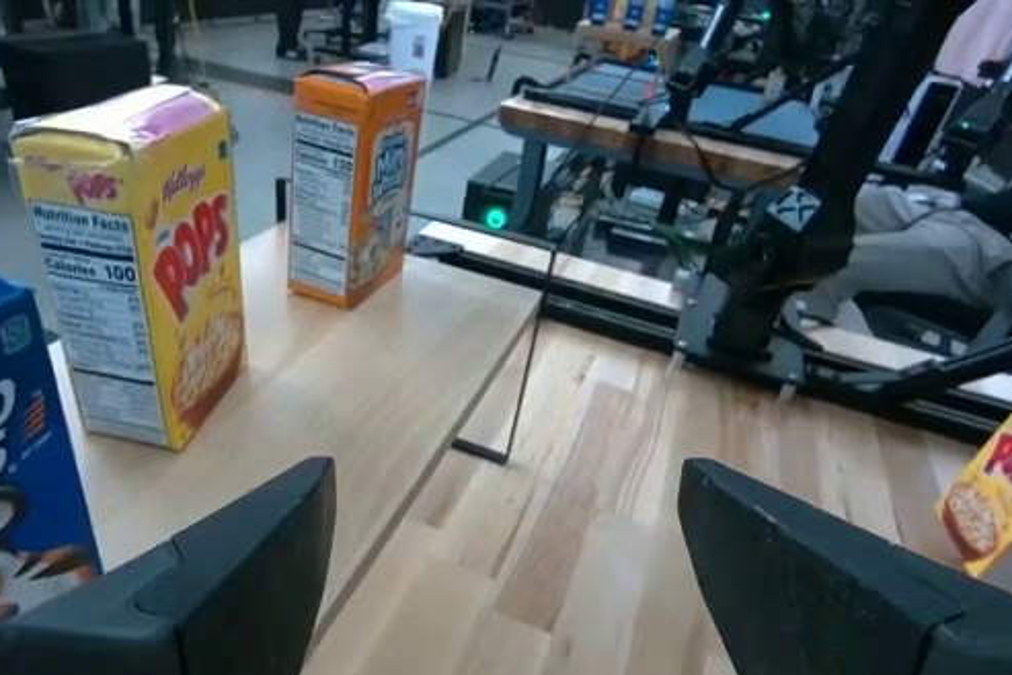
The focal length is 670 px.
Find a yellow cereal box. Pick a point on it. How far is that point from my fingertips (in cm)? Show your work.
Where the fingertips would meet: at (517, 491), depth ≈ 11.0 cm
Yellow cereal box: at (126, 161), depth ≈ 20.5 cm
Forward = object depth − fingertip depth = 20.5 − 11.0 = 9.5 cm
Right of the fingertips ≈ -11.2 cm
Down from the fingertips ≈ -8.6 cm
Straight-line distance = √(forward² + right² + down²) = √(9.5² + (-11.2)² + (-8.6)²) = 17.0 cm
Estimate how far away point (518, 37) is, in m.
5.929
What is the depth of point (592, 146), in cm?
164.4
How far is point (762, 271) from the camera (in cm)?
60.4
